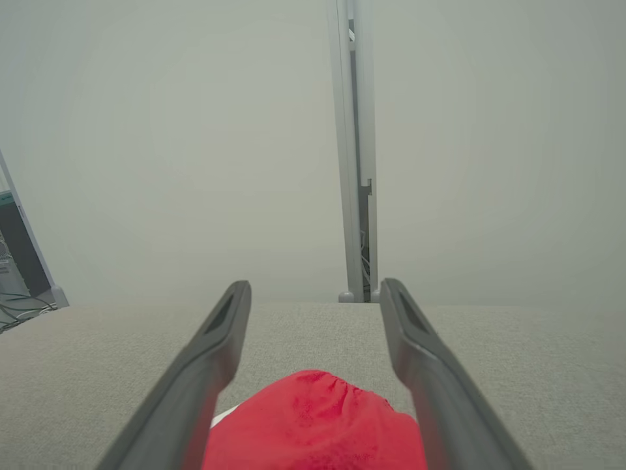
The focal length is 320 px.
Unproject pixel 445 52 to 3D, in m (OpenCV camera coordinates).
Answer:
(0.234, -0.322, 0.564)

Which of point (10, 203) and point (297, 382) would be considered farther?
point (10, 203)

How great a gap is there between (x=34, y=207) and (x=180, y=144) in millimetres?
548

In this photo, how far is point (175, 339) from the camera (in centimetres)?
40.7

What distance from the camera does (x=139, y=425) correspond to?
0.059 m

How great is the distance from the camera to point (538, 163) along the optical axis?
23.04 inches

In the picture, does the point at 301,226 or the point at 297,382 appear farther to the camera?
the point at 301,226

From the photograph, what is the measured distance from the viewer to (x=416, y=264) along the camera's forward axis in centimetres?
71.3

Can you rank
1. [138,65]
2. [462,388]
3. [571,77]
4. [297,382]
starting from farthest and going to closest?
[138,65]
[571,77]
[297,382]
[462,388]

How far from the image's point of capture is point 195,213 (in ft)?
2.618

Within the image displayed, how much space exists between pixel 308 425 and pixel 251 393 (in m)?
0.120

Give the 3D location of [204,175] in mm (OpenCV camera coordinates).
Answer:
(-254, -139, 757)

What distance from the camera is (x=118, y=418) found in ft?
0.939

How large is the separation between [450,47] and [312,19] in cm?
25.5

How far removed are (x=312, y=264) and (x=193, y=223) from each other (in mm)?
314

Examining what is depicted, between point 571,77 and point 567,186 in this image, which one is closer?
point 571,77

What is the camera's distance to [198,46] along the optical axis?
0.660m

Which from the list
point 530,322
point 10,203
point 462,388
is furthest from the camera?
point 10,203

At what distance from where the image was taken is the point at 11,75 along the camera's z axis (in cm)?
78.5

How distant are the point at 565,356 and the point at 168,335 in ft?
1.481

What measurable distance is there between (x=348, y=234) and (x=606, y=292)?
1.724ft

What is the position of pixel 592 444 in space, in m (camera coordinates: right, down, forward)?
(0.199, 0.149, 0.222)

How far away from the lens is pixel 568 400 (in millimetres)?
262
